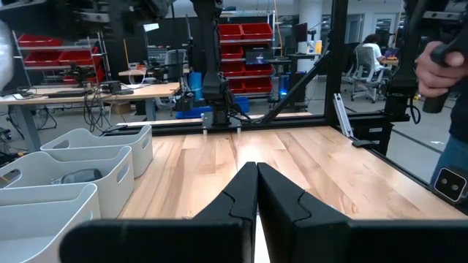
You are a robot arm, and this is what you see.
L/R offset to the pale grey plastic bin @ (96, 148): left: 28cm
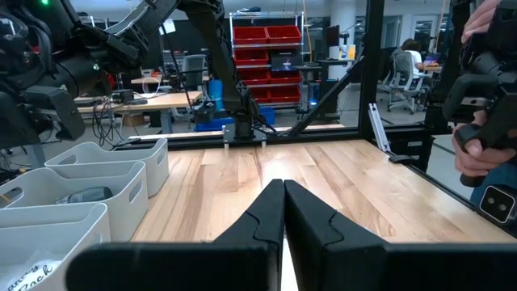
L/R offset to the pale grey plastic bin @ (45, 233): left: 29cm
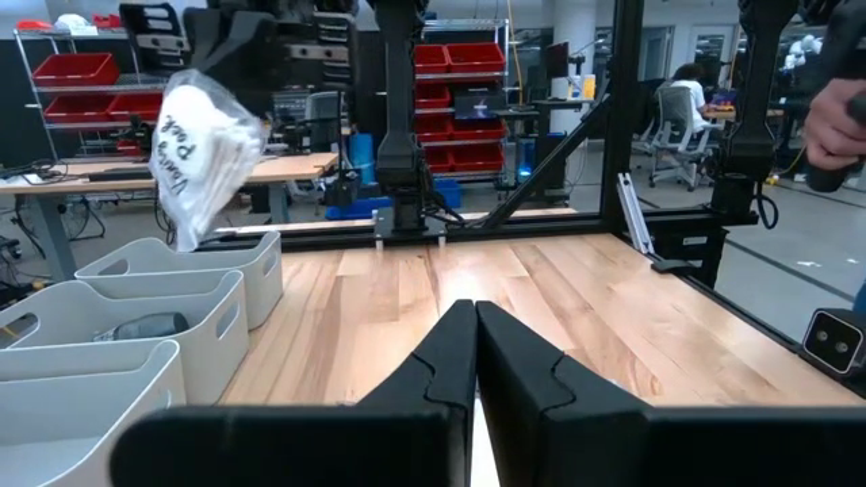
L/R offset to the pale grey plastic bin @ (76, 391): left: 29cm
